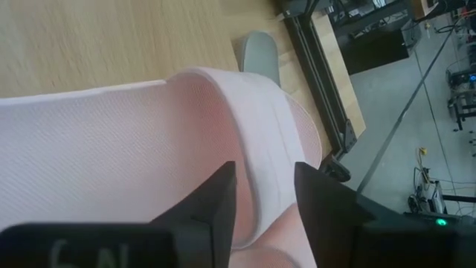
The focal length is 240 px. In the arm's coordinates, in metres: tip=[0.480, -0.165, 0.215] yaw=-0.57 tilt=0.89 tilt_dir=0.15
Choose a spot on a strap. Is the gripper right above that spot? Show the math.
Strap: pixel (245, 149)
Spot straight below the gripper: (254, 173)
Error right in the image ≈ -0.003 m
Error up in the image ≈ 0.011 m
Image right, in the arm's axes = (cos(yaw), sin(yaw)) = (cos(-0.57), sin(-0.57)) = (0.842, -0.540)
Image up, in the arm's axes = (-sin(yaw), cos(yaw)) = (0.540, 0.842)
Move = error right * image right + error up * image up = -0.003 * (0.842, -0.540) + 0.011 * (0.540, 0.842) = (0.003, 0.011) m
Goal = tip + move = (0.480, -0.165) + (0.003, 0.011) = (0.483, -0.154) m
Distance to move = sqrt(0.003^2 + 0.011^2) = 0.011 m
Lined up (within 0.02 m)? 0.011 < 0.02, so yes
